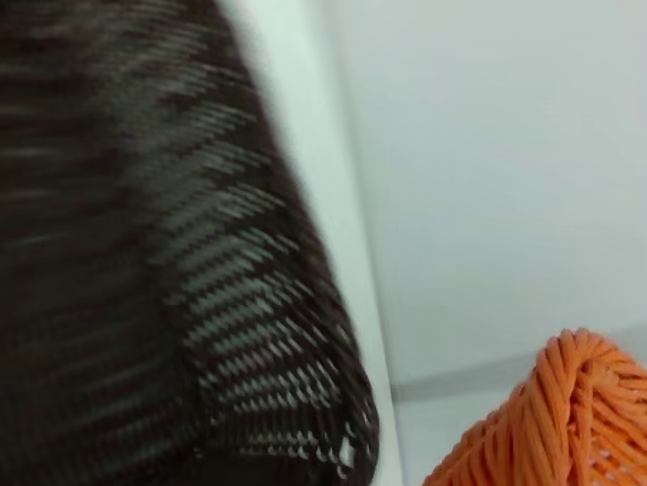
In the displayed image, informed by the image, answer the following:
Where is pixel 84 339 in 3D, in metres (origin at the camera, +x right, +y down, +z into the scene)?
(-0.107, 0.043, 0.382)

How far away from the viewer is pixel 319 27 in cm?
56.9

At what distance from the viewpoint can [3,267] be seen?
36.0 cm

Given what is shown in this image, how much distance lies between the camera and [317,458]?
395 millimetres

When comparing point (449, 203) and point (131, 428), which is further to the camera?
point (449, 203)

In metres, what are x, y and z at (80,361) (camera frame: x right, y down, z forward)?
(-0.108, 0.053, 0.377)

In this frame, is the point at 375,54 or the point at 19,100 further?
the point at 375,54

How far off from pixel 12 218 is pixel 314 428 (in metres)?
0.166

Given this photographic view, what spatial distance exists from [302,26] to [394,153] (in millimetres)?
100

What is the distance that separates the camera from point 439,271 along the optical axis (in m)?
0.555

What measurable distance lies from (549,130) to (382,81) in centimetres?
12.3

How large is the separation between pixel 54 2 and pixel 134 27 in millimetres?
38

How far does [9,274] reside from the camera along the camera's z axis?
0.361 metres

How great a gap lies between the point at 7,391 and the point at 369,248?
0.267 m

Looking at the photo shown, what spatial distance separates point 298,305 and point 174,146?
9.8 cm

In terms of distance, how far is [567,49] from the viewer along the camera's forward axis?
499 millimetres

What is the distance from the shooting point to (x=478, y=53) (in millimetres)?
534

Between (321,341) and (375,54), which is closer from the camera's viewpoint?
(321,341)

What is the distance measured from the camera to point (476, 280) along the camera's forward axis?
21.22 inches

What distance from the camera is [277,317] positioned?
1.370 ft

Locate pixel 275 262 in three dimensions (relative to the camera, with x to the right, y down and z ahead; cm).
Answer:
(-2.3, 1.0, 41.9)
